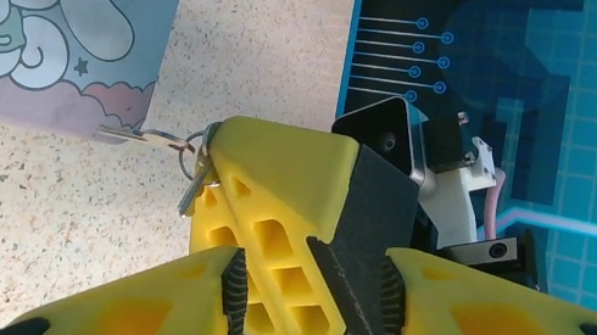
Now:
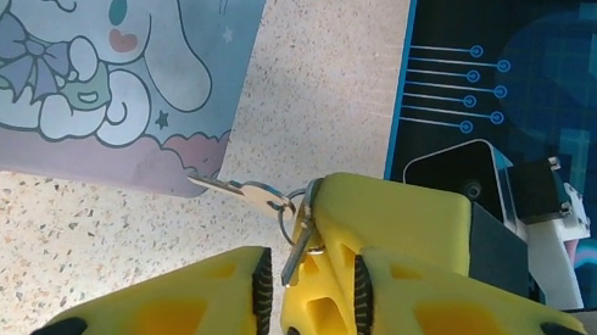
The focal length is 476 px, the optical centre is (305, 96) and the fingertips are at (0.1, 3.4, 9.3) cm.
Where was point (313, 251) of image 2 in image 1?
[210, 185]
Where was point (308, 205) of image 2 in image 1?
[205, 145]
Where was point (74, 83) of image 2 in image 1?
out of view
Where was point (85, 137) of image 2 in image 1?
out of view
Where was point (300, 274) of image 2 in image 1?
[198, 206]
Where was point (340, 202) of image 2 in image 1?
[236, 143]
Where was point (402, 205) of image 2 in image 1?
[294, 145]
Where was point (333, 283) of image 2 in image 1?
[228, 212]
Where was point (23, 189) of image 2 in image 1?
out of view
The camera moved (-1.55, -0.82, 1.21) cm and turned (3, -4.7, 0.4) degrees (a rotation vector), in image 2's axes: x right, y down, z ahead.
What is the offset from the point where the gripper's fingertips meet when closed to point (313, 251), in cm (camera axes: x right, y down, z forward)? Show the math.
Match in image 1: (210, 185)
Lens distortion: small
With the camera's turn undone = (210, 185) rotated by (-3, 4.7, -0.4) degrees = (250, 210)
Shift in x = 250 − 313 = -63 px
Pixels from centre = 250 − 305 = -55 px
Depth = (focal length × move right − pixels from centre × move ahead) / shift = (476 × (-1.55) − (-55) × 1.21) / (-63) = (-737.8 − (-66.55)) / (-63) = -671.25 / (-63) = 10.7 cm
Right of the camera = (x − centre x) × depth / focal length = (313 − 305) × 10.7 / 476 = 0.2 cm
Down from the camera = (y − centre y) × depth / focal length = (251 − 96) × 10.7 / 476 = 3.5 cm
Offset = (right, down, depth) − fingertips = (0.2, 3.5, 10.7) − (0.1, 3.4, 9.3) = (0.1, 0.1, 1.4) cm
Is that point where the fingertips would close? maybe
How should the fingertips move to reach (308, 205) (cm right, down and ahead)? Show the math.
Match in image 1: (205, 145)
Lens distortion: small
With the camera's turn undone = (205, 145) rotated by (-3, 4.7, -0.4) degrees = (245, 170)
Shift in x = 245 − 308 = -63 px
Pixels from centre = 245 − 305 = -60 px
Depth = (focal length × move right − pixels from centre × move ahead) / shift = (476 × (-1.55) − (-60) × 1.21) / (-63) = (-737.8 − (-72.6)) / (-63) = -665.2 / (-63) = 10.6 cm
Right of the camera = (x − centre x) × depth / focal length = (308 − 305) × 10.6 / 476 = 0.1 cm
Down from the camera = (y − centre y) × depth / focal length = (205 − 96) × 10.6 / 476 = 2.4 cm
Offset = (right, down, depth) − fingertips = (0.1, 2.4, 10.6) − (0.1, 3.4, 9.3) = (0.0, -1.0, 1.3) cm
Is that point where the fingertips would close? no
